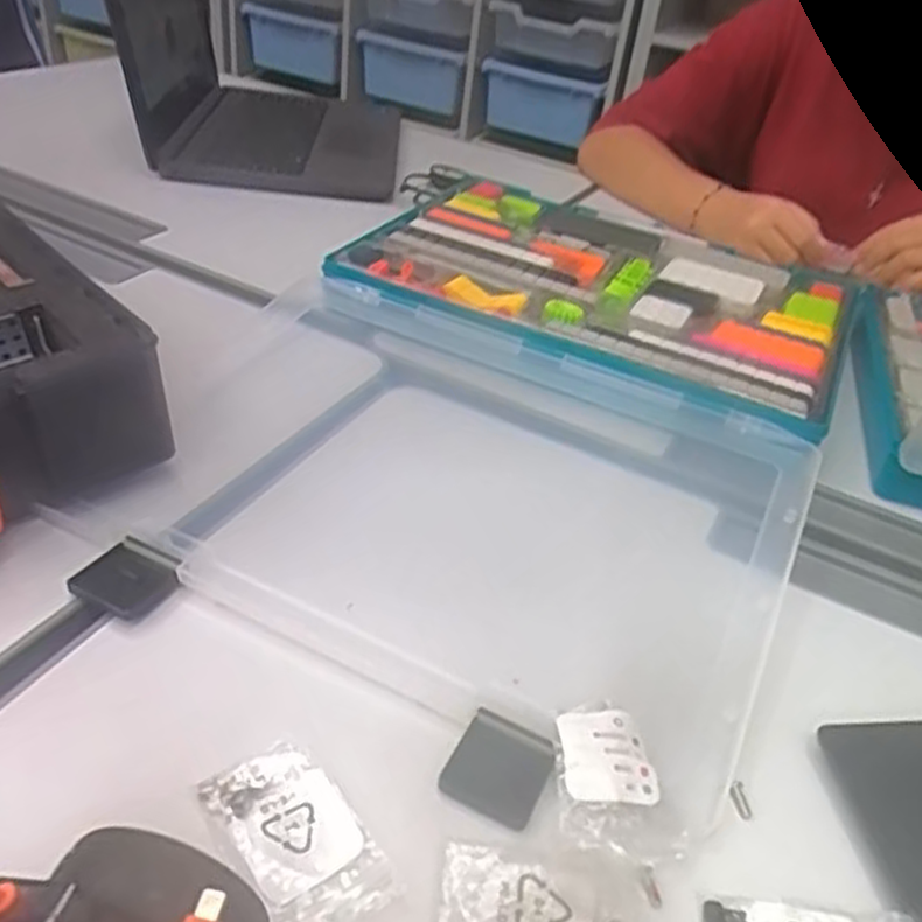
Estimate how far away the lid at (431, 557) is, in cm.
45.2
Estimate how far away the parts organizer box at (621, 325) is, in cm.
65.7
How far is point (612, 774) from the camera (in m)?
0.323
